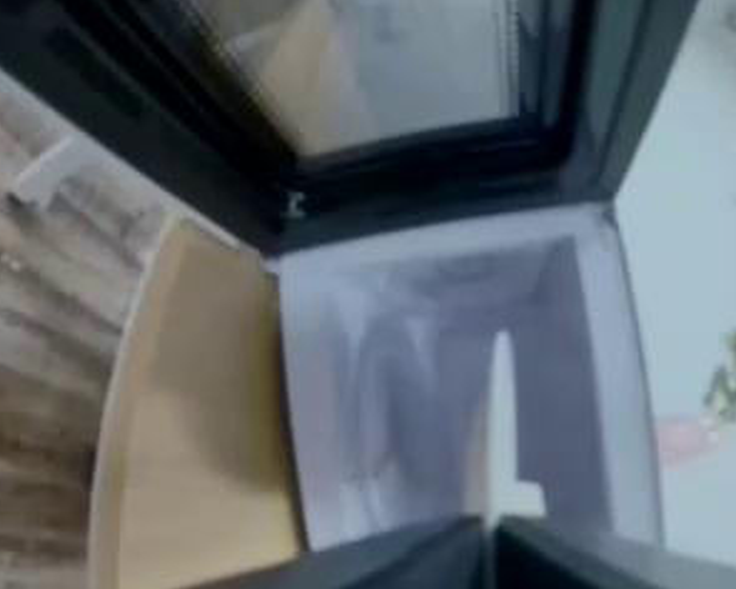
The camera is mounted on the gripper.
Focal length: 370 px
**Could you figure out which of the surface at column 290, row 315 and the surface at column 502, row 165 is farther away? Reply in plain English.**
From the camera's viewpoint, the farther of the surface at column 290, row 315 and the surface at column 502, row 165 is the surface at column 290, row 315.

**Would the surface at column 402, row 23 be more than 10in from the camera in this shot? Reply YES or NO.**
NO

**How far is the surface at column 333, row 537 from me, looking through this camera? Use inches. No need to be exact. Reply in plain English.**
Seen from the camera, the surface at column 333, row 537 lies at a depth of 9in.

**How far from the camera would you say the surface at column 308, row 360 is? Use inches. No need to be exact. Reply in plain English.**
The z-distance from the camera to the surface at column 308, row 360 is 10in.

